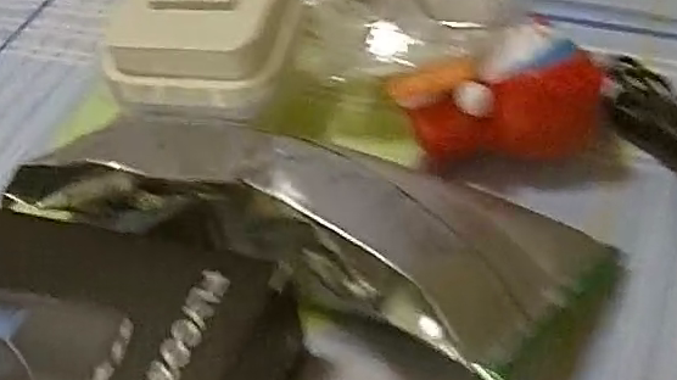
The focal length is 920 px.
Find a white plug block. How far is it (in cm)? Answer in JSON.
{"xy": [206, 33], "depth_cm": 29.3}
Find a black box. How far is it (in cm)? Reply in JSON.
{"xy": [151, 358], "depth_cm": 22.5}
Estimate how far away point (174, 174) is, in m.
0.25
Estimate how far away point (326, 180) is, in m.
0.24
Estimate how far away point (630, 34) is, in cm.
32.7
